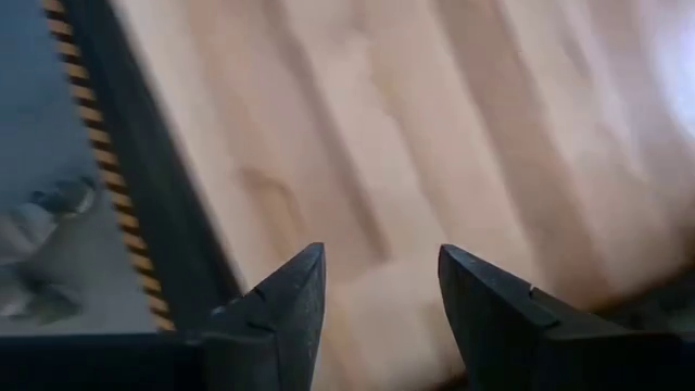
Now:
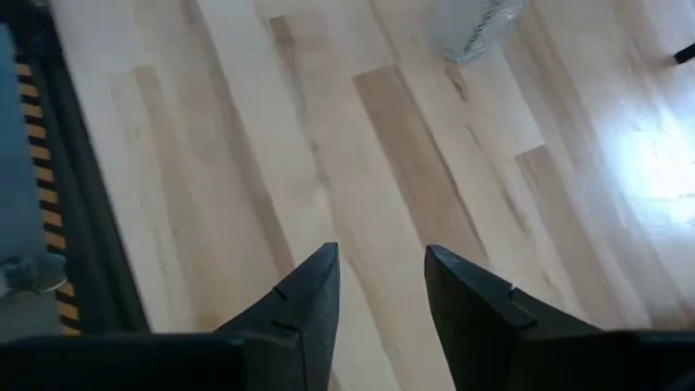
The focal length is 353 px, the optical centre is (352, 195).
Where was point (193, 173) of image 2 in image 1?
[220, 20]
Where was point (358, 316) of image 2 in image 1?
[400, 171]
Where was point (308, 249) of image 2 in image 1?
[347, 102]
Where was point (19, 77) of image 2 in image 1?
out of view
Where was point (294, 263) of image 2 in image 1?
[332, 116]
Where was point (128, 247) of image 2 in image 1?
[162, 100]
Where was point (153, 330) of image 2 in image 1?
[196, 183]
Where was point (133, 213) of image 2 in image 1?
[162, 65]
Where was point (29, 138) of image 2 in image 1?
out of view
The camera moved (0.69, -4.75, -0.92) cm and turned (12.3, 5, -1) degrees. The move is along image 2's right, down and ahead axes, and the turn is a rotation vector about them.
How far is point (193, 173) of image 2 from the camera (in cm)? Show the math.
In image 1: (220, 20)
Lens distortion: small
With the camera's turn undone = (220, 20) rotated by (-12.3, -5, 1) degrees = (198, 100)
Disparity in y = 100 − 173 = -73 px
Pixels from centre = 100 − 195 = -95 px
Depth = (focal length × move down − pixels from centre × move ahead) ÷ disparity = (353 × (-4.75) − (-95) × (-0.92)) ÷ (-73) = (-1676.75 − 87.4) ÷ (-73) = -1764.15 ÷ (-73) = 24.2 cm
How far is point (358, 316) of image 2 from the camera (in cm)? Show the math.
In image 1: (400, 171)
Lens distortion: small
With the camera's turn undone = (400, 171) rotated by (-12.3, -5, 1) degrees = (369, 248)
Disparity in y = 248 − 316 = -68 px
Pixels from centre = 248 − 195 = 53 px
Depth = (focal length × move down − pixels from centre × move ahead) ÷ disparity = (353 × (-4.75) − 53 × (-0.92)) ÷ (-68) = (-1676.75 − (-48.76)) ÷ (-68) = -1627.99 ÷ (-68) = 23.9 cm
